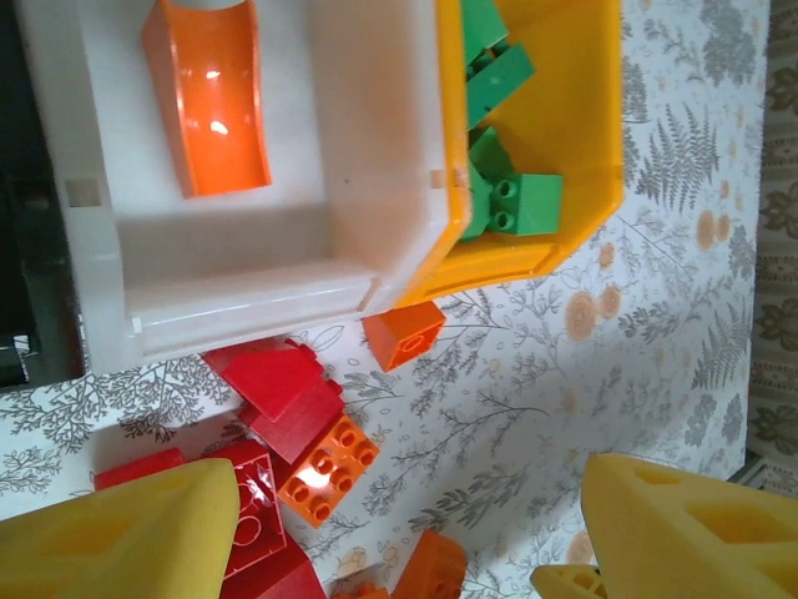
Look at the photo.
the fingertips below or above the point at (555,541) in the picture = above
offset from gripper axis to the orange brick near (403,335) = 0.2 cm to the left, 4.7 cm down
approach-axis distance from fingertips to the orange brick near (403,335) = 13.6 cm
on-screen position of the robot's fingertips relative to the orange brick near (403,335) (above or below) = below
